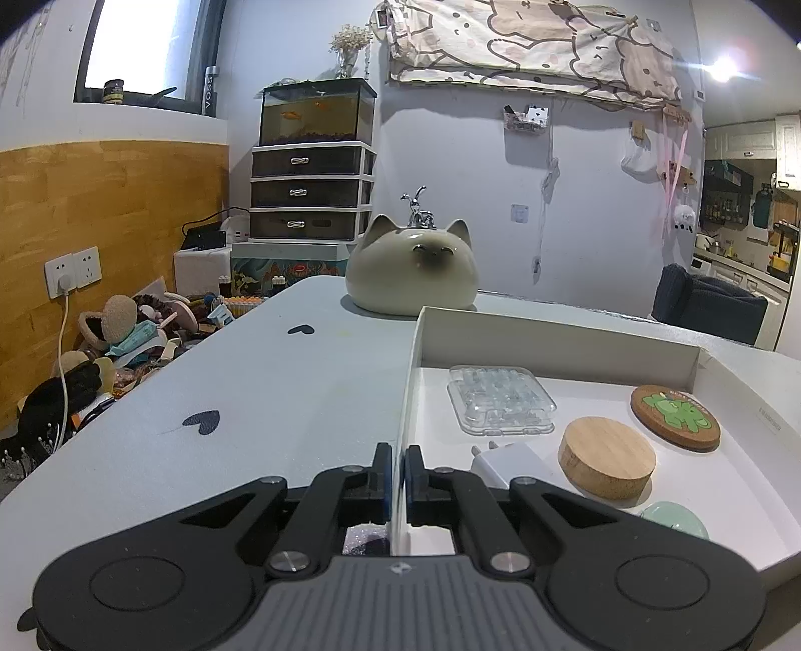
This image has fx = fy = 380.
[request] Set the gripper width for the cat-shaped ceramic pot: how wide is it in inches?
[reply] about 4.3 in
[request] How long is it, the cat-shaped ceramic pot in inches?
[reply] about 6.5 in
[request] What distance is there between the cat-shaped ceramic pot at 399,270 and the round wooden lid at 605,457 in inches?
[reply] about 12.4 in
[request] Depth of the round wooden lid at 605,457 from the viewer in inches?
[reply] about 7.8 in
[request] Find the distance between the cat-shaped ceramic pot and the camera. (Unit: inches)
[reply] about 17.1 in
